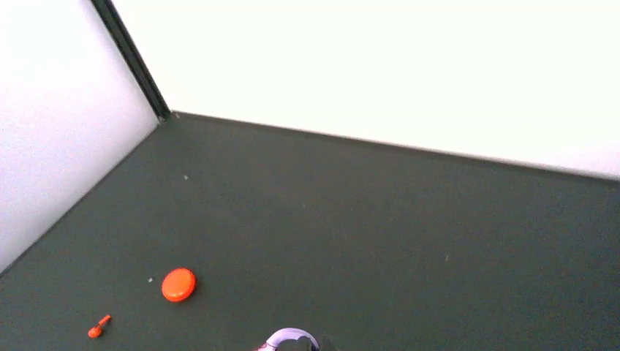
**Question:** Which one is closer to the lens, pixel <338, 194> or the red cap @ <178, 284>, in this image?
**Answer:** red cap @ <178, 284>

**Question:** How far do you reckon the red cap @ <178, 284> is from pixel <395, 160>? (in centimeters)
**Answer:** 43.9

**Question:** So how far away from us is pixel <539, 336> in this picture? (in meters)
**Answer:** 0.385

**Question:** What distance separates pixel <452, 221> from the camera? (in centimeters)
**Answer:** 51.0

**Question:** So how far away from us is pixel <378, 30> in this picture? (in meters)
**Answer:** 0.517

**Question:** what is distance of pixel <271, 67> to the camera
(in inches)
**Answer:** 25.5

